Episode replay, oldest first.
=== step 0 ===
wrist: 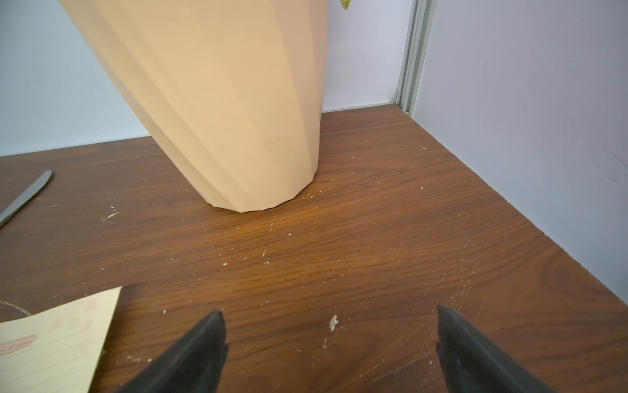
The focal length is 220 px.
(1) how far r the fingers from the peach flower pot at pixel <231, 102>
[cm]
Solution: 15.7
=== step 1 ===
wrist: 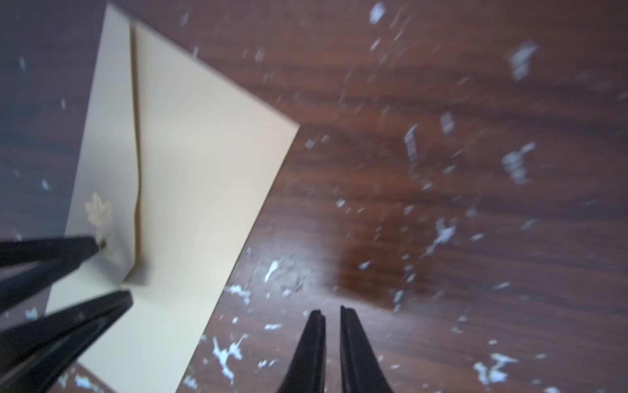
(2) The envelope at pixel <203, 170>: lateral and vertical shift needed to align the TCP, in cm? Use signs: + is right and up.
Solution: (-7.1, 4.2)
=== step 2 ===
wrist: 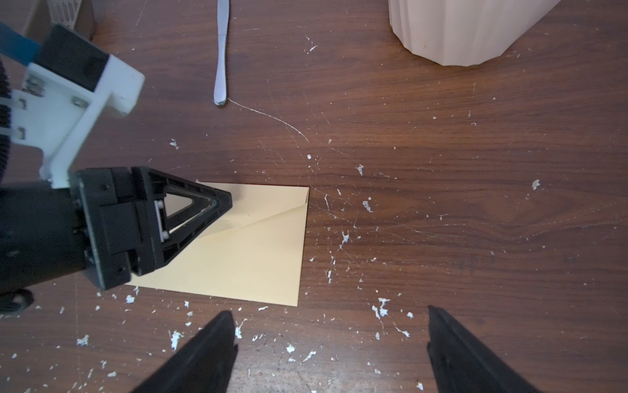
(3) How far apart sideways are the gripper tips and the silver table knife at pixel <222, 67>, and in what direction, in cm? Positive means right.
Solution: -14.6
